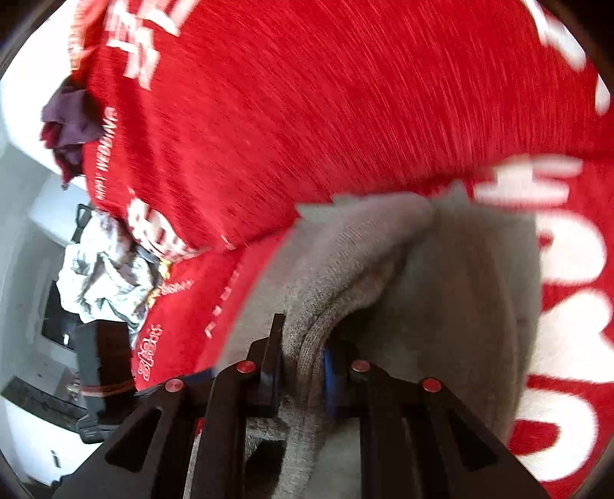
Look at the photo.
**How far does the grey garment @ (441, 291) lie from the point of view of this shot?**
Approximately 133 millimetres.

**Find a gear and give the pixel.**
I don't see any gear in this image.

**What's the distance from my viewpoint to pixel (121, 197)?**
Looks like 568 millimetres.

